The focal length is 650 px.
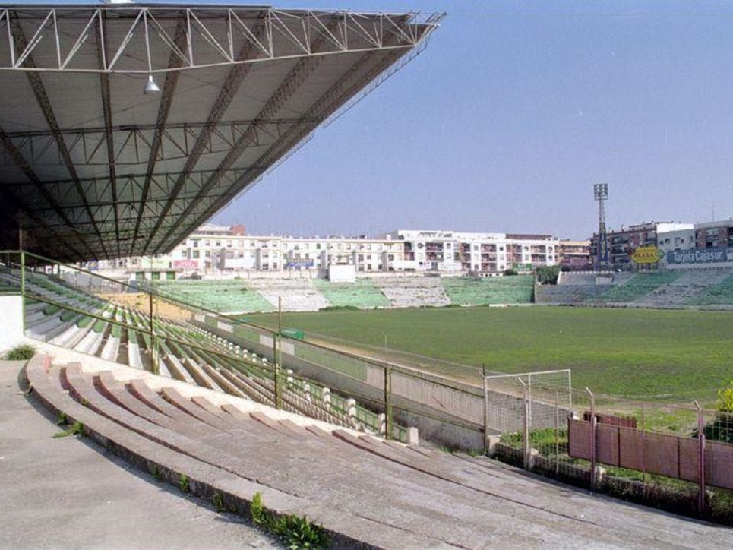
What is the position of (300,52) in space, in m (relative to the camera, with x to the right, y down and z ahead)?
(-1.40, -4.72, 13.78)

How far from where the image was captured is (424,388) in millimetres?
13515

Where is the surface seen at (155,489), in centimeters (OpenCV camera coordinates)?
(-145, 148, 446)

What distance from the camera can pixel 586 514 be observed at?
20.7ft

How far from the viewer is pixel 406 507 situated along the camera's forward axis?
419cm

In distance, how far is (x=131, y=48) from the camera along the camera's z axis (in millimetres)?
12431

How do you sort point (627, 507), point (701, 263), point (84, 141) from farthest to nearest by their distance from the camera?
point (701, 263)
point (84, 141)
point (627, 507)

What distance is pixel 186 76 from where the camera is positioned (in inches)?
558

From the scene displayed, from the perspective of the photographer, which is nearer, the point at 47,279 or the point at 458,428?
the point at 458,428

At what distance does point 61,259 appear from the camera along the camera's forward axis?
6061cm

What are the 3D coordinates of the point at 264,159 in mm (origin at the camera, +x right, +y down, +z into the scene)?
(-3742, -4253, 23874)

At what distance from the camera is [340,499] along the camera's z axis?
13.4 ft

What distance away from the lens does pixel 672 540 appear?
5126 millimetres

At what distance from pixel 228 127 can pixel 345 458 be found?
587 inches

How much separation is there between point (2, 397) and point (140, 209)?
26099 millimetres

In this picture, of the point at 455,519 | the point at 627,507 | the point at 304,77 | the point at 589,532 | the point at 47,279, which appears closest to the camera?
the point at 455,519

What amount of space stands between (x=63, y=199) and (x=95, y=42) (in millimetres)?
18018

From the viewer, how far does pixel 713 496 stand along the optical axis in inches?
280

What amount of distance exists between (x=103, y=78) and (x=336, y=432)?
901 cm

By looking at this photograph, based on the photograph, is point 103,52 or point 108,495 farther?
point 103,52

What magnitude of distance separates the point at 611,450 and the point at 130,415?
5751mm

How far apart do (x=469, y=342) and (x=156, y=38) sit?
81.7 ft

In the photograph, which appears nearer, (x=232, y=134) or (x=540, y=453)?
(x=540, y=453)
